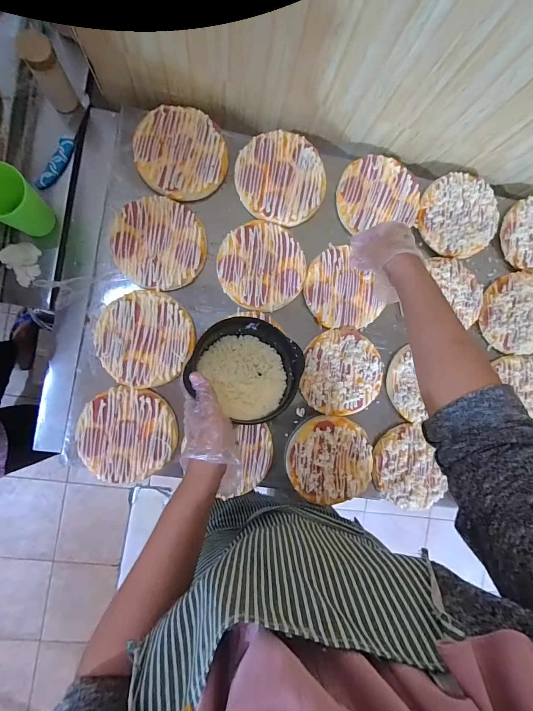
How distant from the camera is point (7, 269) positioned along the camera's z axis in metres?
0.540

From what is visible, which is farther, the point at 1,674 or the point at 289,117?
the point at 1,674

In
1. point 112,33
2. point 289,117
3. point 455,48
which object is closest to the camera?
point 455,48

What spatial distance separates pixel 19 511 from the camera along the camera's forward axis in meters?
1.273

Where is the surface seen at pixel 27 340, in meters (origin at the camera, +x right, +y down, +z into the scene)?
(-0.880, -0.054, 1.215)

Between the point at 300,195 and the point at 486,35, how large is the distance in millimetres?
287

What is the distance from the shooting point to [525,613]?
208 mm

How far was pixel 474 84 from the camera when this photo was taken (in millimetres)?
450

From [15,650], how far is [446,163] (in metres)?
2.186

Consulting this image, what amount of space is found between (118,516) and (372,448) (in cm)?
116.8

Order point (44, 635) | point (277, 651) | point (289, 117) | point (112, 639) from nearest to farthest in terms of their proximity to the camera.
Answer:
point (277, 651)
point (112, 639)
point (289, 117)
point (44, 635)

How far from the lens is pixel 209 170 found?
54.6 cm

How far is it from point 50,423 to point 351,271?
1.942 ft

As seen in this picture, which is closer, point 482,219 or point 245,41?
point 245,41

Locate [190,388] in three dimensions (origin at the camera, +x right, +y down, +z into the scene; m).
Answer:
(-0.093, 0.041, 0.404)

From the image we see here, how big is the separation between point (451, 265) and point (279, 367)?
1.243ft

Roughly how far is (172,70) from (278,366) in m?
0.477

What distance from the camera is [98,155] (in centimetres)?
58.4

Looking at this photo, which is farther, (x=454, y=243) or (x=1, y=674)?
(x=1, y=674)

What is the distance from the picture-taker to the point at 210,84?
0.521m

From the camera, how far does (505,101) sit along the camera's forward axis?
1.539ft

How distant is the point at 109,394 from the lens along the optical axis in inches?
20.51

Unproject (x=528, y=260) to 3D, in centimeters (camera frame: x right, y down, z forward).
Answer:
(49.1, -17.8, 61.6)
